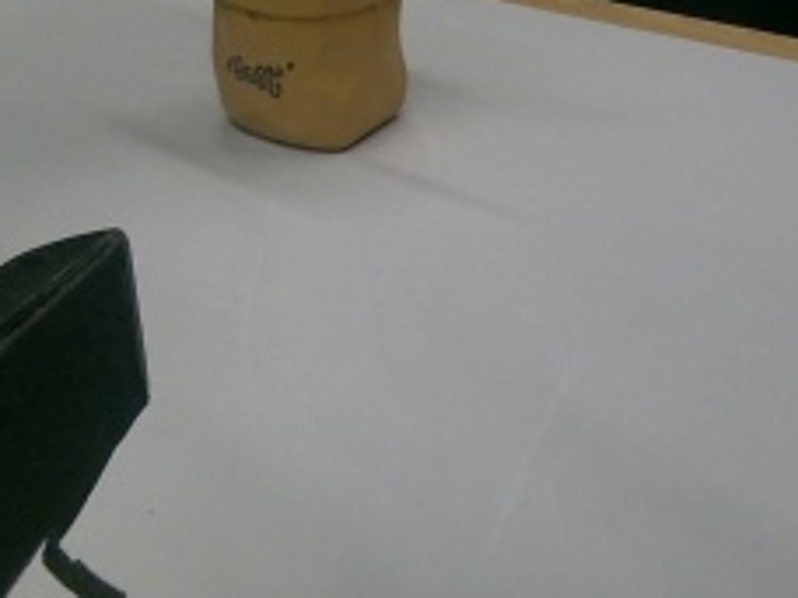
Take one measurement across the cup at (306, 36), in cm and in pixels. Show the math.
Physical span ≈ 7.5 cm
Edge pixels: (215, 36), (397, 36)
Apparent span = 397 - 215 = 182 px
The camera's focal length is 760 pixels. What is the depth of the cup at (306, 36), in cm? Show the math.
Depth = focal length × physical span / apparent span = 760 × 7.5 / 182 = 31.3 cm
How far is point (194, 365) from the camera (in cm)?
21.8
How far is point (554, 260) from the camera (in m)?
0.257
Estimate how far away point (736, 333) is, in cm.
22.5
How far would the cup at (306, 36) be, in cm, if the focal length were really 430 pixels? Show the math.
Depth = focal length × physical span / apparent span = 430 × 7.5 / 182 = 17.7 cm
